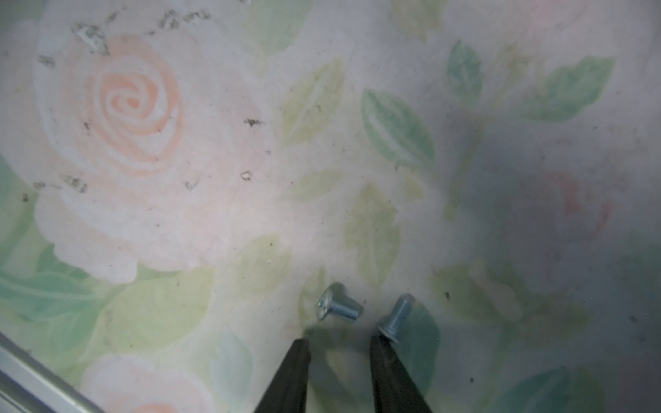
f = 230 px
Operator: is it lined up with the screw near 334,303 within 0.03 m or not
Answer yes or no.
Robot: yes
